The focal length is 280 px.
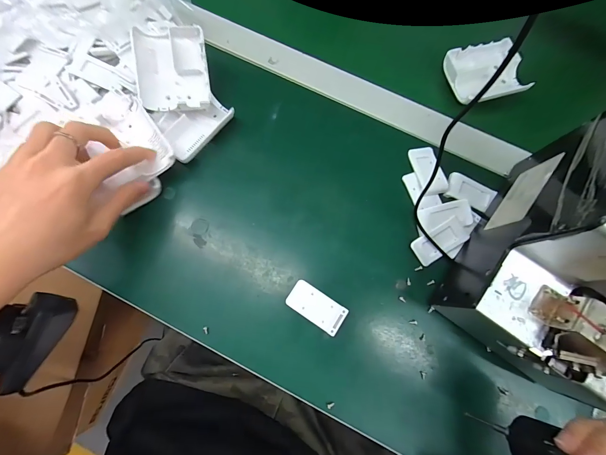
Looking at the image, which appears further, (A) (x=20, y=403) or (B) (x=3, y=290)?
(A) (x=20, y=403)

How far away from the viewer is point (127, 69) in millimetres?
309

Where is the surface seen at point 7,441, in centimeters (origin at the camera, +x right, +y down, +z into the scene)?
(-29.2, 21.1, 28.1)

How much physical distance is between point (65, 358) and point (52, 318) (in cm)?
13.4

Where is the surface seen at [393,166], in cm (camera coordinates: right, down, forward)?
(10.1, -6.7, 31.2)

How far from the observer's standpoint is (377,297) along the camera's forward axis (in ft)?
0.951

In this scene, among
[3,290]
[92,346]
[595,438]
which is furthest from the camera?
[92,346]

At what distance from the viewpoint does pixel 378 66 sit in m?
1.159

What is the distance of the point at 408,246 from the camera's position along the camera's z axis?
0.938 ft

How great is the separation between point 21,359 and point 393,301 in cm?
30.7

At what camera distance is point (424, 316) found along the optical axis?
27.7cm

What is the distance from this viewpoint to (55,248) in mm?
212

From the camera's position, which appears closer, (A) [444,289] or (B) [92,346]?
(A) [444,289]

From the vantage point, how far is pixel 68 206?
0.211m

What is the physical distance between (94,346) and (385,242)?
0.639 metres

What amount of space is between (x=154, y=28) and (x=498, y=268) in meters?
0.409

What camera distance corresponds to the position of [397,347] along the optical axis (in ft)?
0.905

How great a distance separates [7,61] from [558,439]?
1.923 ft

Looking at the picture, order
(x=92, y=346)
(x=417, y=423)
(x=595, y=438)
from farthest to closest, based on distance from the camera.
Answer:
(x=92, y=346), (x=417, y=423), (x=595, y=438)

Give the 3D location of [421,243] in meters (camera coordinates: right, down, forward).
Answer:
(0.119, 0.016, 0.282)

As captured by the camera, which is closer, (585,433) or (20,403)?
(585,433)

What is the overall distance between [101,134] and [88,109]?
2.87 inches

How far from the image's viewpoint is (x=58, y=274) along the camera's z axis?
0.946 ft
